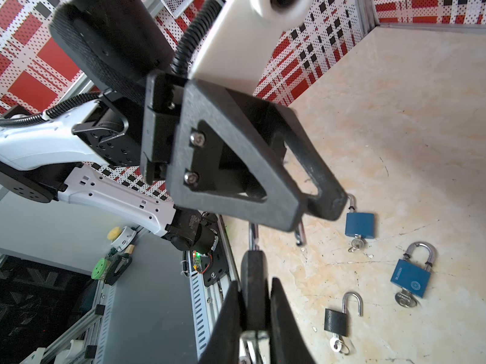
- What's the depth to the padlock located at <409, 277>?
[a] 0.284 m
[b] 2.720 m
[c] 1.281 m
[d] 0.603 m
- a
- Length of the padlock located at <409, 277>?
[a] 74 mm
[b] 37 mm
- a
